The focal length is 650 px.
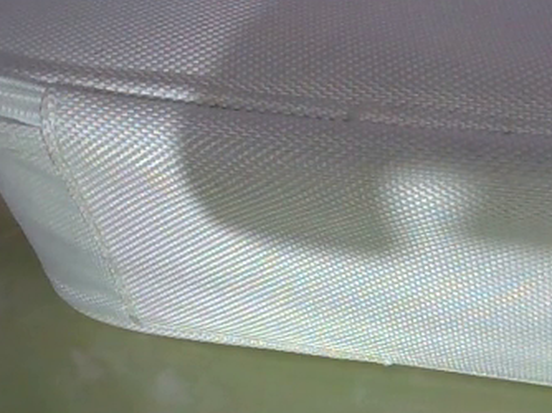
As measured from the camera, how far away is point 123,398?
19.3 cm

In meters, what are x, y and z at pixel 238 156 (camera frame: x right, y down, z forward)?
(-0.008, -0.010, 0.139)

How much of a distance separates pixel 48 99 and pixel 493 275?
107mm

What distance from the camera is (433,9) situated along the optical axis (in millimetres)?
151

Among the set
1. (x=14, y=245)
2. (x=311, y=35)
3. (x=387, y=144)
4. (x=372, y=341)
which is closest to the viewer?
(x=387, y=144)

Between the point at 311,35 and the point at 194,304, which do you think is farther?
the point at 194,304

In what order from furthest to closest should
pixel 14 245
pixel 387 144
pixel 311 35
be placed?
pixel 14 245
pixel 311 35
pixel 387 144

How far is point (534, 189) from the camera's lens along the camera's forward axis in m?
0.12

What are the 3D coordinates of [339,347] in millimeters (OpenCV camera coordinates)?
(18, 40, 183)

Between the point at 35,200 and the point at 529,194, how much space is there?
0.404 ft

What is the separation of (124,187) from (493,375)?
110 millimetres

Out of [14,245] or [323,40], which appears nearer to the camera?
[323,40]

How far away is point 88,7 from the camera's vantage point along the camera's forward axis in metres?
0.17

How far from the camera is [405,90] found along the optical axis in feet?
0.44

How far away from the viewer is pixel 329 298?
0.17 m

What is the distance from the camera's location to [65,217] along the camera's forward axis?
0.571 feet

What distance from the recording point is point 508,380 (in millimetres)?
179

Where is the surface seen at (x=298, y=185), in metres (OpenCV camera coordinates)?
(0.005, -0.004, 0.139)

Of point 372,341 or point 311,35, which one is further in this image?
point 372,341

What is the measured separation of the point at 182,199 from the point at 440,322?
7.1 cm

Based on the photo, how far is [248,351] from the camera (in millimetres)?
199

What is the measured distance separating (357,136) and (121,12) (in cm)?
7.4

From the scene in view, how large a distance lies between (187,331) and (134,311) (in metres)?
0.02
